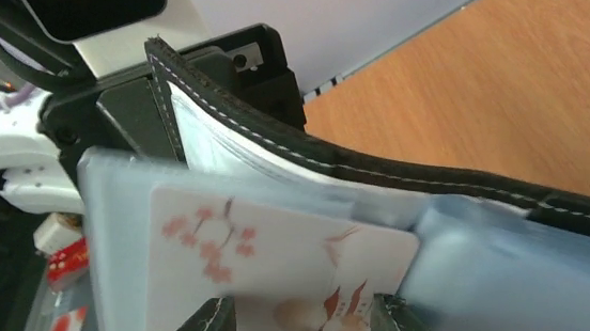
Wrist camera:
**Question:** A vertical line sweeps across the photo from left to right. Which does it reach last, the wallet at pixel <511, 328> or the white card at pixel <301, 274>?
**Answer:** the wallet

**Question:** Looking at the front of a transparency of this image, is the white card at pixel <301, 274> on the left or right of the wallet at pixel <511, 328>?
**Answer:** left

